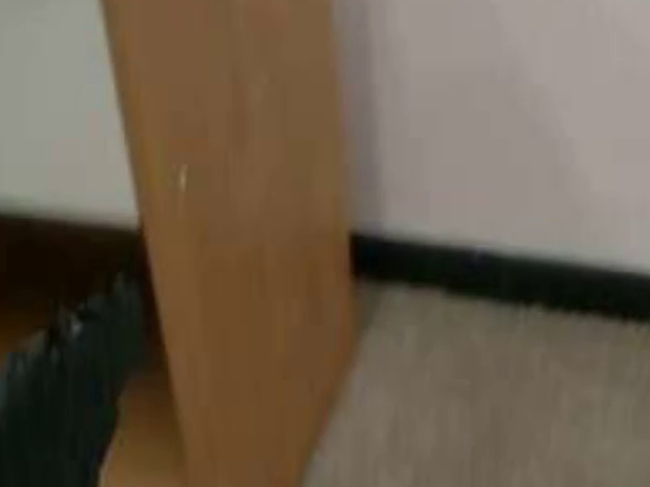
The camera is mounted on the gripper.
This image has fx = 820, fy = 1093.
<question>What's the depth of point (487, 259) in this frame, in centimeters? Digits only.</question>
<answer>87</answer>
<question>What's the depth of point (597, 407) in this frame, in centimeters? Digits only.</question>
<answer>77</answer>
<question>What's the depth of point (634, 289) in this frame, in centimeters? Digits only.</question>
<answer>82</answer>
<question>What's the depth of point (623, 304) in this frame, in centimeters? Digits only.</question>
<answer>83</answer>
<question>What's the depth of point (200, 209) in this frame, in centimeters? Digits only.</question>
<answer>55</answer>
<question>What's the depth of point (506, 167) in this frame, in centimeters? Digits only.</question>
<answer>83</answer>
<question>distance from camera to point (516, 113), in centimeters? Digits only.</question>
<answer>81</answer>
